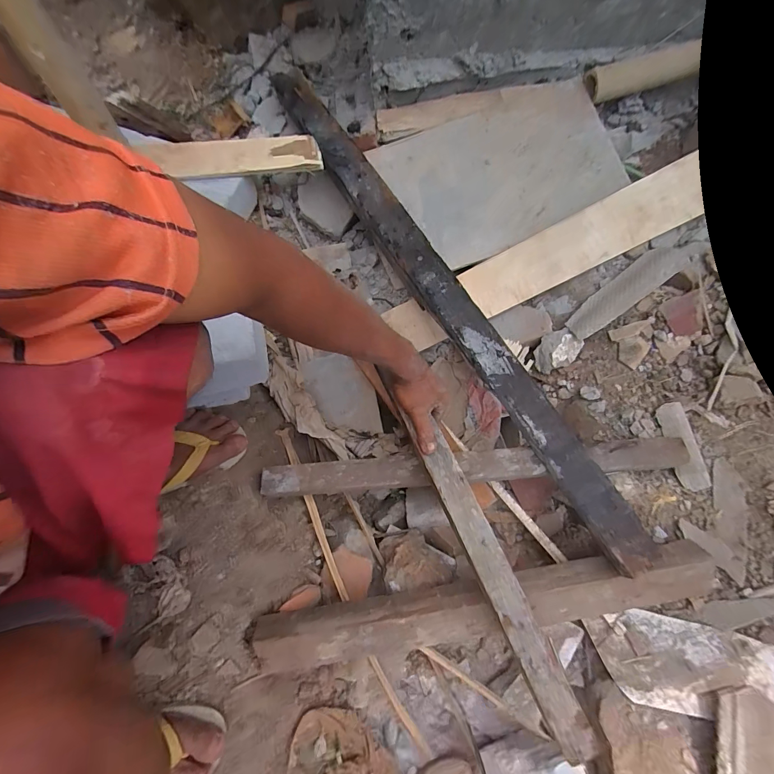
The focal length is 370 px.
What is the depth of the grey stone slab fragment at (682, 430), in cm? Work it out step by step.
Edges: (666, 403), (698, 492)
True size ≈ 14.1 cm
Apparent size = sqrt((698 - 666)^2 + (492 - 403)^2) = 95 px
Depth = focal length * true size / apparent size = 370 * 14.1 / 95 = 54.9 cm
